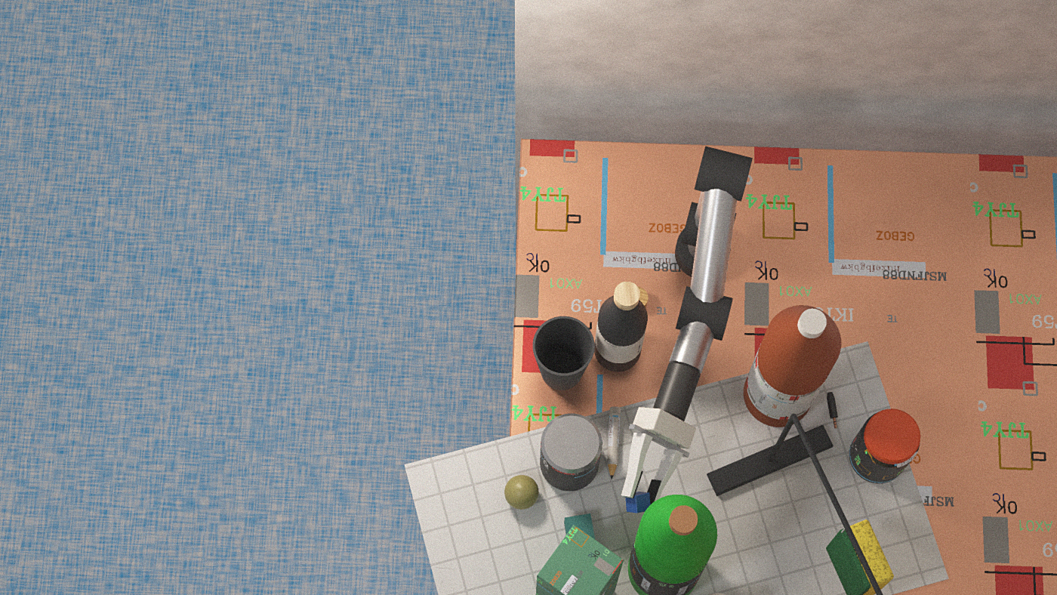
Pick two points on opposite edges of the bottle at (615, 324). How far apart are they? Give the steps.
True size ≈ 5.8 cm
Edge pixels: (597, 321), (645, 331)
Size in the image = √((645 - 597)² + (331 - 321)²) = 49 px
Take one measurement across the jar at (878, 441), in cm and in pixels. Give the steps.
True size ≈ 6.9 cm
Edge pixels: (861, 429), (909, 462)
Size in the image = √((909 - 861)² + (462 - 429)²) = 58 px
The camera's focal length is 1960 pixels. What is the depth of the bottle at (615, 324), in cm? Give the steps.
Distance = focal length · true size / size in the image = 1960 · 5.8 / 49 = 232.0 cm
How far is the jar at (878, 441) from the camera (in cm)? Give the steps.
Distance = focal length · true size / size in the image = 1960 · 6.9 / 58 = 233.2 cm
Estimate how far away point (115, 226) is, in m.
3.438
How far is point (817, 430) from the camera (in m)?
2.458
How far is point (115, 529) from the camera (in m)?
3.273
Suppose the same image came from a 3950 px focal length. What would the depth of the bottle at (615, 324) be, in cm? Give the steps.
Distance = focal length · true size / size in the image = 3950 · 5.8 / 49 = 467.6 cm
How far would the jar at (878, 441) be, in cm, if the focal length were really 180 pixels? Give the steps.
Distance = focal length · true size / size in the image = 180 · 6.9 / 58 = 21.4 cm
